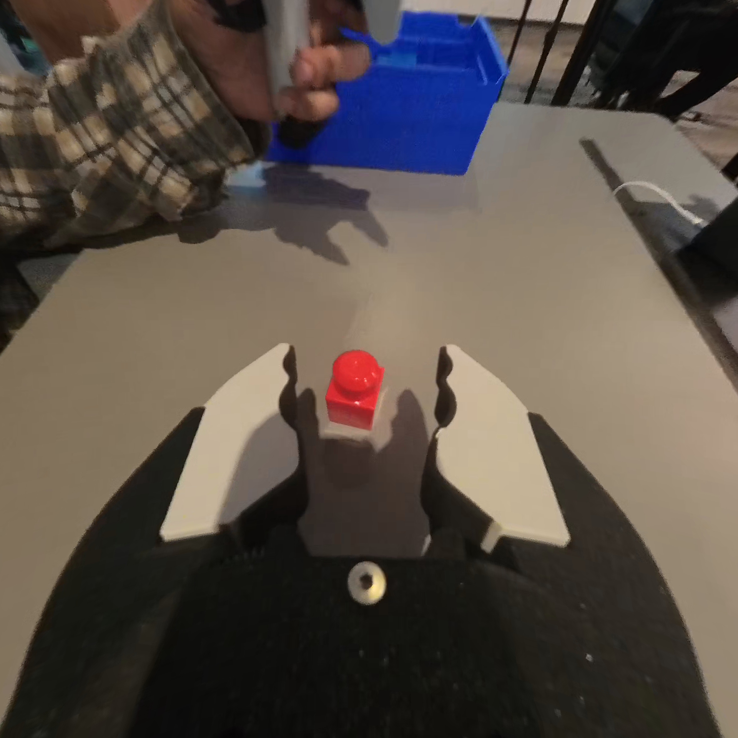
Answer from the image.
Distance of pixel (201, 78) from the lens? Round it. Close to 20 cm.
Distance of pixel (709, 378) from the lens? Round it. Close to 25 cm.
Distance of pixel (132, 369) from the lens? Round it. Close to 24 cm.
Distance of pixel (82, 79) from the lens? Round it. Close to 22 cm.
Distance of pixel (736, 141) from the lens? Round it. Close to 225 cm.
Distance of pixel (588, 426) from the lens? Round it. Close to 23 cm.
